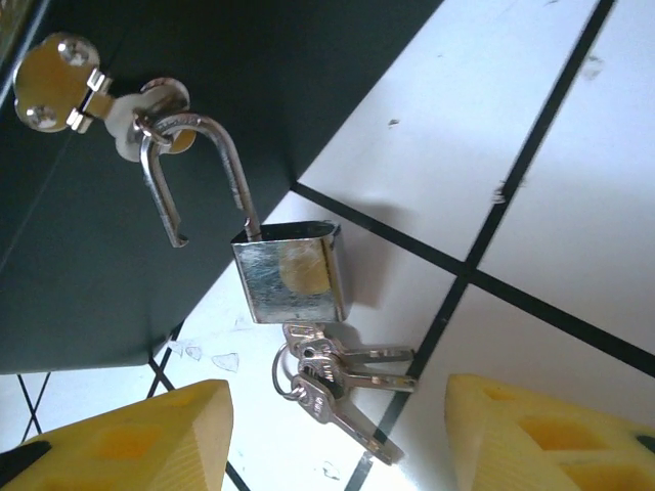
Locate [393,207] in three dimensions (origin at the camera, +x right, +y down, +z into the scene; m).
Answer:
(0.020, -0.013, 0.120)

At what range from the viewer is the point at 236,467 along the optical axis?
0.141 meters

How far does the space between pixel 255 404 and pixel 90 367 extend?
2.96 inches

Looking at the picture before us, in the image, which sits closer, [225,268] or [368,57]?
[368,57]

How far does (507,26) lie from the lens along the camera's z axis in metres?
0.108

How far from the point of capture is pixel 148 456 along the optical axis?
0.061m

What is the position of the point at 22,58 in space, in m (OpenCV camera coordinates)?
(-0.060, -0.038, 0.079)

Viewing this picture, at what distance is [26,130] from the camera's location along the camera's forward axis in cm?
8.8

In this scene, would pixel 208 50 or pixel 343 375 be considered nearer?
pixel 208 50

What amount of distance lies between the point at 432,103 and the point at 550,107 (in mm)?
32

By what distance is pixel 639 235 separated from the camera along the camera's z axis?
83 mm

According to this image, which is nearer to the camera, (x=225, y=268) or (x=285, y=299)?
(x=285, y=299)

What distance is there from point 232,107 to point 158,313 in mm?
91

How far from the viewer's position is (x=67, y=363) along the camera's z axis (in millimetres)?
152

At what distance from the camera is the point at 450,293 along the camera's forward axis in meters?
0.106

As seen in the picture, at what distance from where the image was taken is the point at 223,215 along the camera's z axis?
0.461ft
